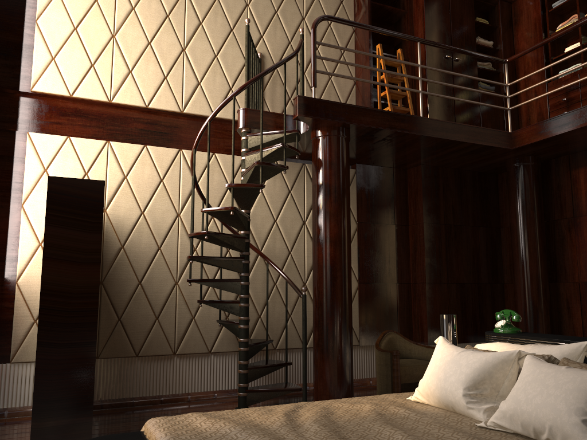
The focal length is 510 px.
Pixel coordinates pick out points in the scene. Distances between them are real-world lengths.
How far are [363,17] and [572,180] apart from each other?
104 inches

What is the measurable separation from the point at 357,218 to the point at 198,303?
1.82 meters

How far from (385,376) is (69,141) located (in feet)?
10.5

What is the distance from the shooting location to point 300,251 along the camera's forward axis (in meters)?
4.84

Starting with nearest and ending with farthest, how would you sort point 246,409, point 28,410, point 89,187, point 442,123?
1. point 246,409
2. point 89,187
3. point 28,410
4. point 442,123

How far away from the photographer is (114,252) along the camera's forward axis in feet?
13.6

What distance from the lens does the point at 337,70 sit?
5.28 metres

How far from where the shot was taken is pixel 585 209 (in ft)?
15.4

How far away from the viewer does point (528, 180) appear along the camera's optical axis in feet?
16.2

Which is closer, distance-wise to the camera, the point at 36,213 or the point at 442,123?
the point at 36,213

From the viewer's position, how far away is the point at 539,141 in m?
4.46

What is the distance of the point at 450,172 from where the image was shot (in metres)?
5.41

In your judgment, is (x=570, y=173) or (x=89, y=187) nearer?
(x=89, y=187)

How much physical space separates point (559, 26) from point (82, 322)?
213 inches

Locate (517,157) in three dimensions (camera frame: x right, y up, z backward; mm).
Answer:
(2196, 610, -4988)

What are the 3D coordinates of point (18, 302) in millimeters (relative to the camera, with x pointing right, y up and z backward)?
(-2063, -616, -3808)

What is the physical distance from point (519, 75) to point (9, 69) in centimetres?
506

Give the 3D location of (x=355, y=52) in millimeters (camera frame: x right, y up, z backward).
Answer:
(510, 1375, -4168)

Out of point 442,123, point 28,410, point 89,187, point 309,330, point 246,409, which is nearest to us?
point 246,409

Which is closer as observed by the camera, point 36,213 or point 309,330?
point 36,213

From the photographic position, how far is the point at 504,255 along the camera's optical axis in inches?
218

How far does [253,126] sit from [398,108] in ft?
5.16

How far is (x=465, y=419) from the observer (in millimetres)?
2016
